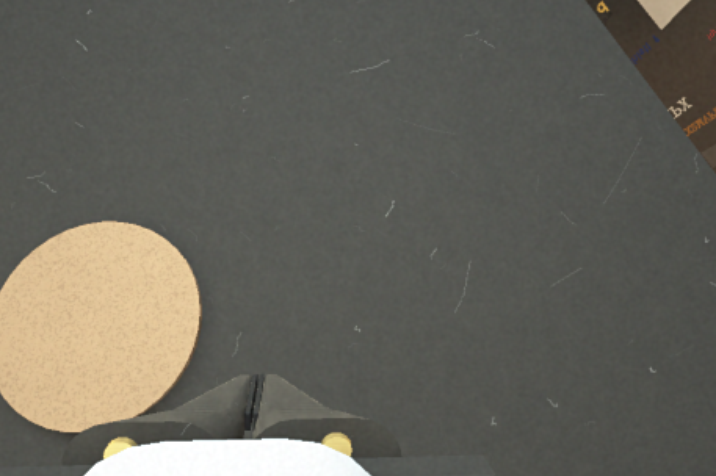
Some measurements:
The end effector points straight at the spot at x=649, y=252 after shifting 16.7 centimeters right and 2.5 centimeters up.
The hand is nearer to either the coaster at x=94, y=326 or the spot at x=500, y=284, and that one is the coaster.
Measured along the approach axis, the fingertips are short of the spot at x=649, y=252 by 6.0 centimeters.
